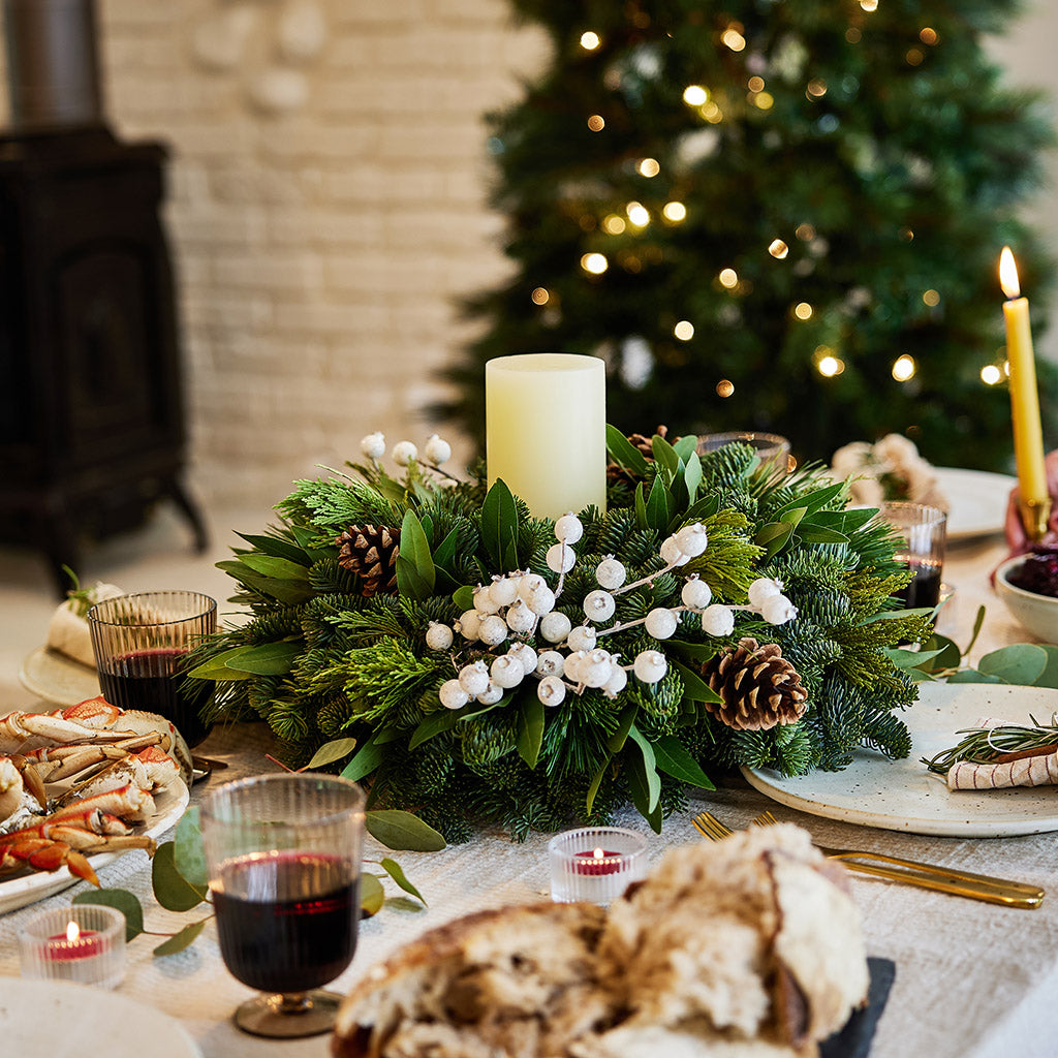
will need to grip the lit taper candle near column 1024, row 403, how wide is it
Report lengths in centimeters. Return JSON.
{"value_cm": 1.9}
The white pillar candle near column 548, row 431 less wide than 20cm? Return JSON.
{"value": true}
Planning a pinch grasp: is the pine cone near column 754, row 687 narrower than the 2cm finger gap? Return JSON.
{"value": false}
What width must the gripper clear to close on the wine glass near column 284, row 893? Report lengths in centimeters. Return JSON.
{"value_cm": 6.7}
